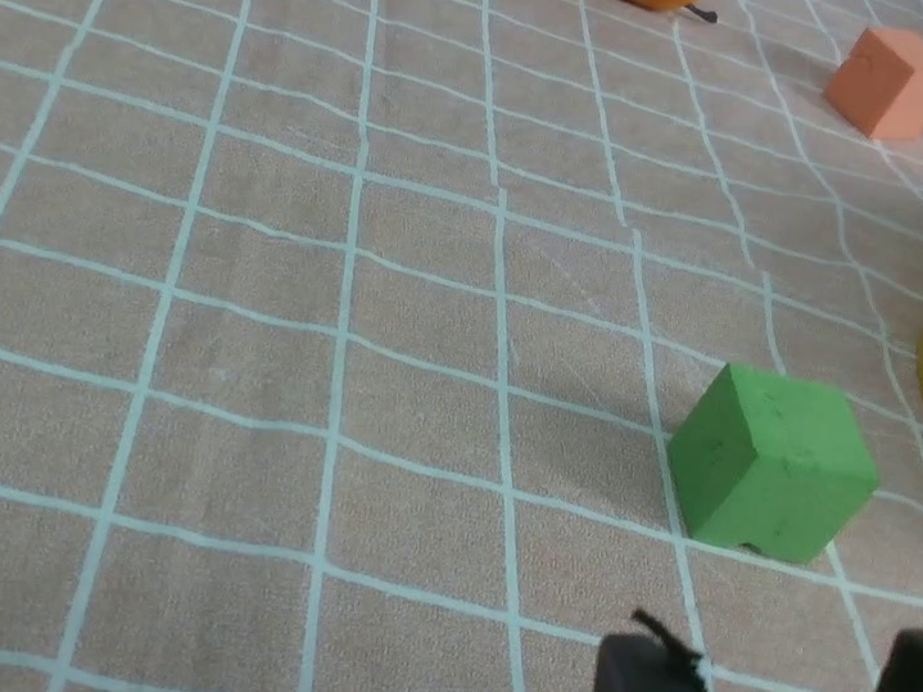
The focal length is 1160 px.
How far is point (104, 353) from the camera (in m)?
0.279
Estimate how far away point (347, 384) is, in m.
0.299
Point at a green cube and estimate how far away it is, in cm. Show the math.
Position in the image: (769, 462)
Endpoints: (669, 440), (874, 490)
Size in the image = √((874 - 669)² + (490 - 440)²) = 211 px
True size ≈ 5.2 cm
Depth = focal length · true size / size in the image = 1160 · 5.2 / 211 = 28.6 cm
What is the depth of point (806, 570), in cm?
30.4
